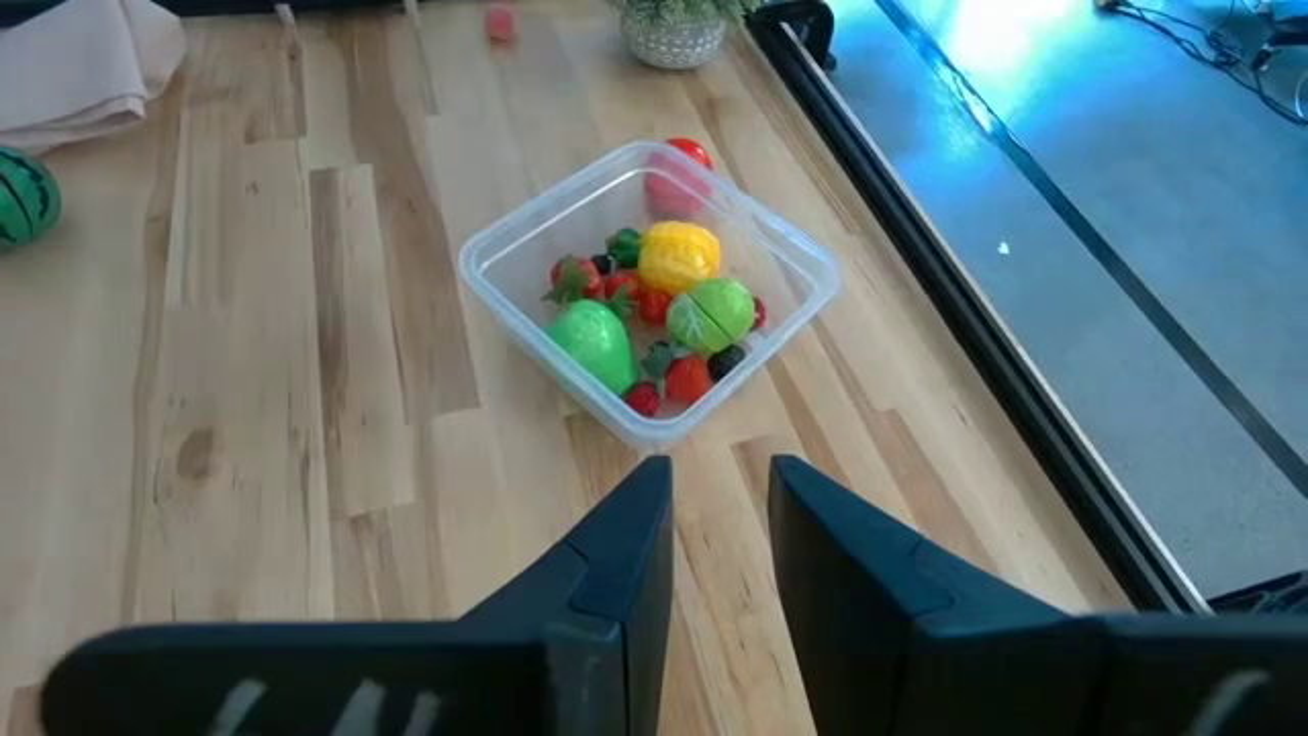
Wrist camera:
Tell me the width of the produce near (679, 246) in the real world. (Unit: mm) Around 50mm, I'd say.
Camera distance of the striped watermelon ball (mm)? 398mm from the camera.
How far into the scene is the produce near (679, 246), counting from the camera (mm)? I'd say 415mm.
What's the distance between the striped watermelon ball near (29, 191) and the produce near (679, 246) (mm)? approx 396mm
